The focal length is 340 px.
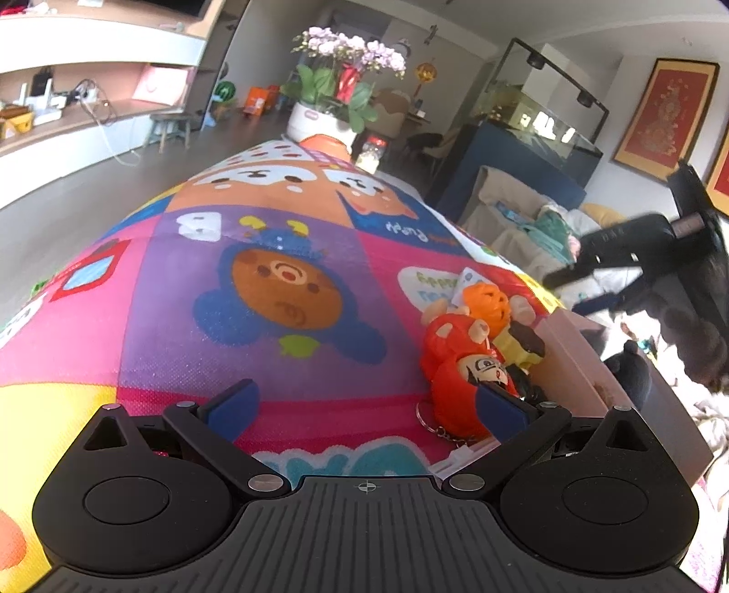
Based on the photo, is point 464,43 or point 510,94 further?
point 464,43

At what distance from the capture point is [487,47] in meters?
4.124

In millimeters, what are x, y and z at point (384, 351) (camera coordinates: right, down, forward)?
(11, 32, 228)

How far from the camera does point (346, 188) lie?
1.422 feet

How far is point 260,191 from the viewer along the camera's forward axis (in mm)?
328

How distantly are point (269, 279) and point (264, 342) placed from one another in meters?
0.061

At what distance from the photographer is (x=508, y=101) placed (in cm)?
200.2

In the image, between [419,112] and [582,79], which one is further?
[419,112]

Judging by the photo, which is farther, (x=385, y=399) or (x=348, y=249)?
(x=348, y=249)

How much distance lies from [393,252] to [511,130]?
224.3 cm

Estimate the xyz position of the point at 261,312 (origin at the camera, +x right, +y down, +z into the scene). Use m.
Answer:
(-0.064, 0.005, 0.200)

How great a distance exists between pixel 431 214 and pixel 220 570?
54.3cm

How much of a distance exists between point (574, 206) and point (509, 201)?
0.739m

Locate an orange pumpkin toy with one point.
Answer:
(486,304)

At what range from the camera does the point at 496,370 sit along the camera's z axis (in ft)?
0.587

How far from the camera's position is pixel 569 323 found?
0.777ft

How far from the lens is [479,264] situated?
455 millimetres

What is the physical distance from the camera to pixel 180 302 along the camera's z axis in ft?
0.564

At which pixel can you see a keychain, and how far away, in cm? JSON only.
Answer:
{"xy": [433, 422], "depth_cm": 19.3}
